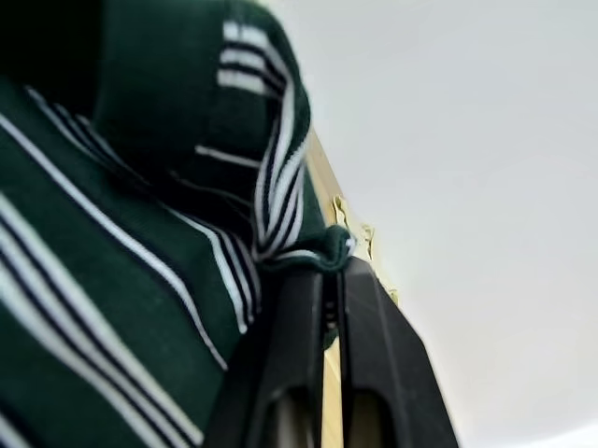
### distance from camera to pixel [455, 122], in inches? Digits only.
19.1

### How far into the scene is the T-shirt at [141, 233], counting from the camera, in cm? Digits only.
8.0

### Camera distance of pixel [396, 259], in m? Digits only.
0.572

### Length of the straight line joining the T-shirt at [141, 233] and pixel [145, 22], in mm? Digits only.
52

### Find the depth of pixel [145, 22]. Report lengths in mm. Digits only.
66

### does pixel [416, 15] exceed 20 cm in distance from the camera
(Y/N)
Y

